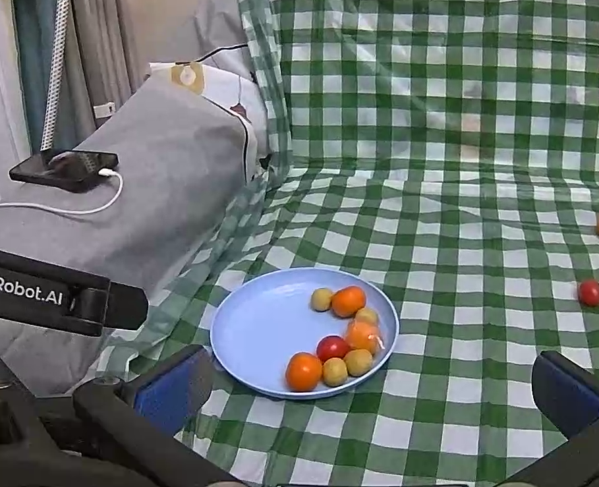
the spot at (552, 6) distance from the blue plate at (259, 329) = 68.3 cm
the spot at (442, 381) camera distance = 45.6 cm
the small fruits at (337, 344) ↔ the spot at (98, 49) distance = 92.0 cm
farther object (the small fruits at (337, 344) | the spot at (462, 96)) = the spot at (462, 96)
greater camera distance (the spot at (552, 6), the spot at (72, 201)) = the spot at (552, 6)
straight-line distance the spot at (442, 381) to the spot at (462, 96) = 52.7 cm
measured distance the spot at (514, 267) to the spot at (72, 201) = 54.6 cm
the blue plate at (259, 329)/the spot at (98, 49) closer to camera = the blue plate at (259, 329)
